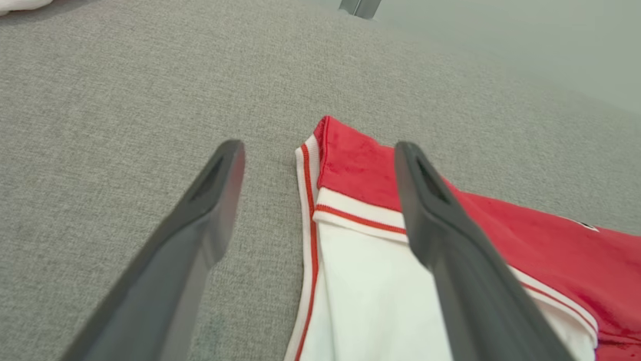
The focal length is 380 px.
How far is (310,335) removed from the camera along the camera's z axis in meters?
0.174

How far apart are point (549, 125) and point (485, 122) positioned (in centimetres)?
9.1

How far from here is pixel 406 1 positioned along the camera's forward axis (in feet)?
2.260

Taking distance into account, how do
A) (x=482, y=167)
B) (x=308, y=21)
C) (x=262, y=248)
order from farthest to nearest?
(x=308, y=21)
(x=482, y=167)
(x=262, y=248)

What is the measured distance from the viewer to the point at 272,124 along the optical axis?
0.805 ft

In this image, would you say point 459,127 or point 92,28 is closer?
point 92,28

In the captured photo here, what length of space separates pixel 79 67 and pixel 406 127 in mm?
231

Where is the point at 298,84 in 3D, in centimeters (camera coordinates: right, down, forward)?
(-1.7, -7.4, 28.0)

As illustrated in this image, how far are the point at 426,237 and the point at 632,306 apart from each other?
0.231 meters

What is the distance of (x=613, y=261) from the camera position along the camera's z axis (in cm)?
25.8

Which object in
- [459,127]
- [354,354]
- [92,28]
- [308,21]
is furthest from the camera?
[308,21]

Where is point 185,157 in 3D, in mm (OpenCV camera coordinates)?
(-77, -13, 210)

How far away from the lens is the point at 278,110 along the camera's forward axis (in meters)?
0.256

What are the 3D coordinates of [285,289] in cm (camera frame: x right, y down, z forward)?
(-1.7, 5.2, 18.9)

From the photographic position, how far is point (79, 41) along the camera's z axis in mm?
237

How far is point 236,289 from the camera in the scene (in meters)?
0.181

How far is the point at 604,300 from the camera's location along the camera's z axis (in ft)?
0.734

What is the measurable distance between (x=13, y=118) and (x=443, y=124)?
293mm

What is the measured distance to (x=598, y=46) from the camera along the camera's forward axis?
755 mm

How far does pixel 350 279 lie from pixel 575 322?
0.388 feet

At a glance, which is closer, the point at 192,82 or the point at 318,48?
the point at 192,82

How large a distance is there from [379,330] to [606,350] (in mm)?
140

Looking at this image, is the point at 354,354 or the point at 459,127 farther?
the point at 459,127
